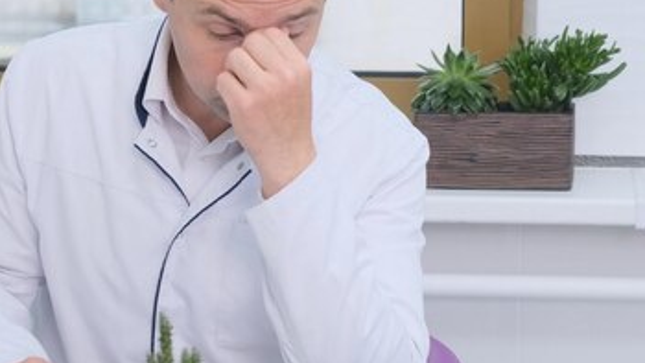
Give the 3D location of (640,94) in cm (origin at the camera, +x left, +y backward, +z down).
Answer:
(-54, -240, -15)

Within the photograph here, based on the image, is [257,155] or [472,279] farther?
[472,279]

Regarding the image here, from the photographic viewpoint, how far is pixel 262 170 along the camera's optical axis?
152 cm

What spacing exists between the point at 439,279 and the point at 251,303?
661mm

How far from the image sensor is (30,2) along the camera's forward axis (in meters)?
2.72

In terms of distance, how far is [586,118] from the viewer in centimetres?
243

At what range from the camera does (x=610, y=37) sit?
2391 mm

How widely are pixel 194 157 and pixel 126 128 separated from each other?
4.2 inches

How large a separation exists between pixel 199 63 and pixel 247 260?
0.80 ft

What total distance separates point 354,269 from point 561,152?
0.83 metres

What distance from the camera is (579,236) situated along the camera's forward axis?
232 centimetres

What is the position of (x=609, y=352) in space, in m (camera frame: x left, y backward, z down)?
(-0.47, -2.36, 0.28)

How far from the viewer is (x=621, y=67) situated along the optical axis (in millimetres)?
2246

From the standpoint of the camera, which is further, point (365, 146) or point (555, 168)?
point (555, 168)

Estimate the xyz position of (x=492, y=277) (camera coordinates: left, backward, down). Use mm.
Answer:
(-275, -2309, 155)

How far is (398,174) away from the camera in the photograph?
1.75 m

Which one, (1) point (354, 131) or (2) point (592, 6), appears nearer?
(1) point (354, 131)

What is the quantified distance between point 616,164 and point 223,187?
998 millimetres

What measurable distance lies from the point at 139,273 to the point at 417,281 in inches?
13.1

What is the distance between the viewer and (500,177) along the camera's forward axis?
2.30 meters

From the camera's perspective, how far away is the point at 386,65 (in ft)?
8.64
